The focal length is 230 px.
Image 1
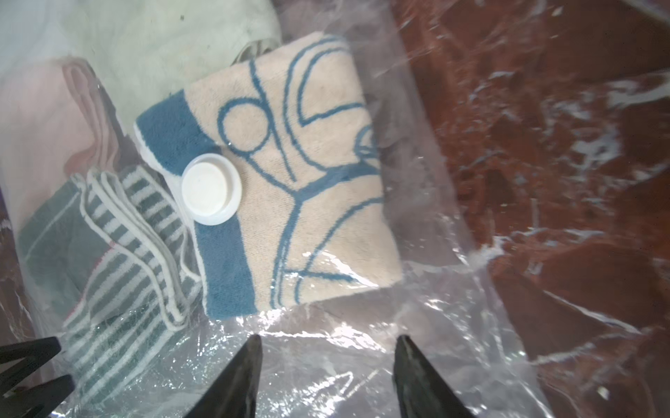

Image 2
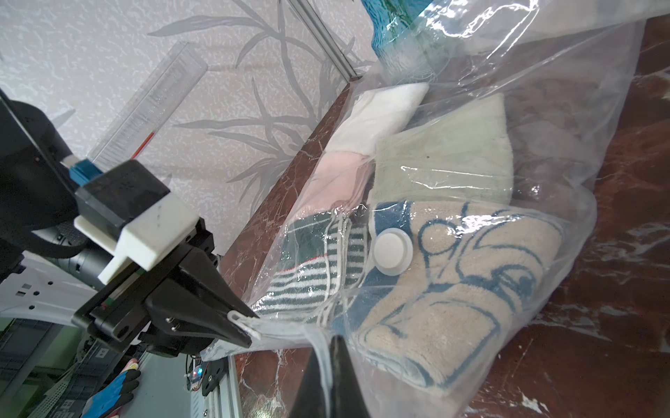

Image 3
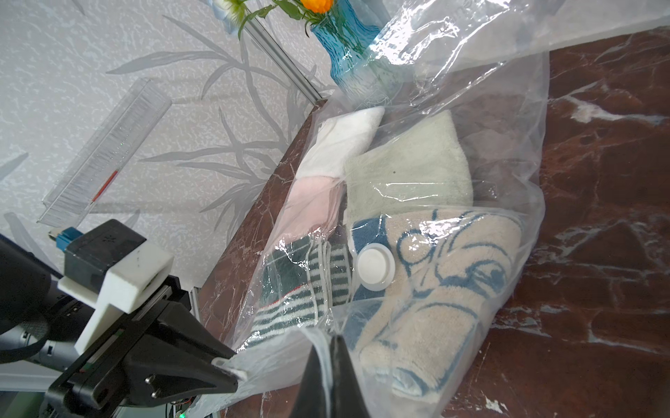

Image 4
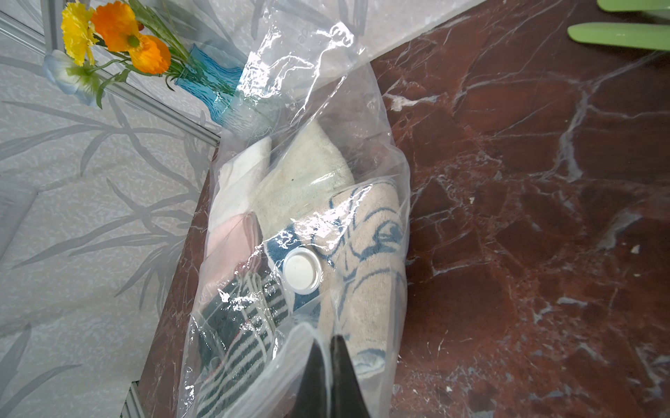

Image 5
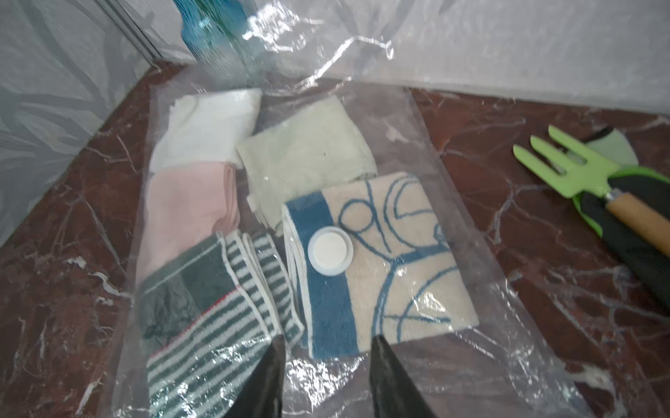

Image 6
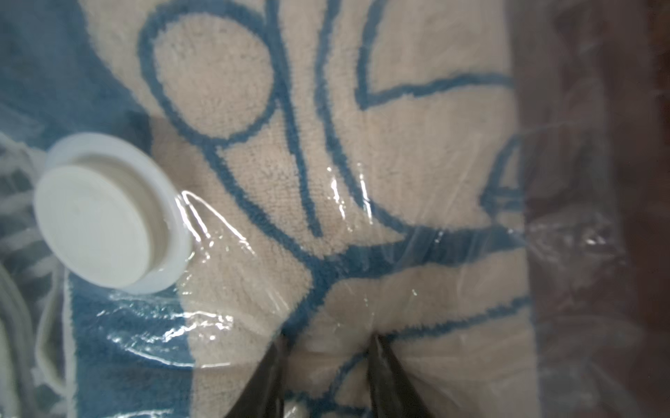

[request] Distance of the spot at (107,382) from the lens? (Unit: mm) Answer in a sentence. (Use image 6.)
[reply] The camera sees the spot at (107,382) at a depth of 98 mm.
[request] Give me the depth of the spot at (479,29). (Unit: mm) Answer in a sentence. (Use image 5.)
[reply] The spot at (479,29) sits 343 mm from the camera.
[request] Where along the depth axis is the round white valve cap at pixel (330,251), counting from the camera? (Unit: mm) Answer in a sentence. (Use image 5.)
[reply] The z-distance from the camera to the round white valve cap at pixel (330,251) is 289 mm.
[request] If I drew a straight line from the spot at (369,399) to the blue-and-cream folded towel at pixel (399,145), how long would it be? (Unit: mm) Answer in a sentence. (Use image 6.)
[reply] A straight line from the spot at (369,399) to the blue-and-cream folded towel at pixel (399,145) would be 95 mm long.
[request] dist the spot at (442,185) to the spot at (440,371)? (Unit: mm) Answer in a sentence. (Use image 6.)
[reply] distance from the spot at (442,185) to the spot at (440,371) is roughly 71 mm
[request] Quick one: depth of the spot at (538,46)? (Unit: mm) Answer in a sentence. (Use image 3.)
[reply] The spot at (538,46) sits 327 mm from the camera.
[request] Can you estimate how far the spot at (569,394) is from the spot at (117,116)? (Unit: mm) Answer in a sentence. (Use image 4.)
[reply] The direct distance between the spot at (117,116) and the spot at (569,394) works out to 969 mm.
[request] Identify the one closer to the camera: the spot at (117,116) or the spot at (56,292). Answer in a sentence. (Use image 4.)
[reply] Of the spot at (56,292) and the spot at (117,116), the one nearer the lens is the spot at (56,292).
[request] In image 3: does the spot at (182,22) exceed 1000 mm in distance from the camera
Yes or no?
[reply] No.
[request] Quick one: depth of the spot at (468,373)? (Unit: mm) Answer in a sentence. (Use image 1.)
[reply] The distance from the camera to the spot at (468,373) comes out to 189 mm.
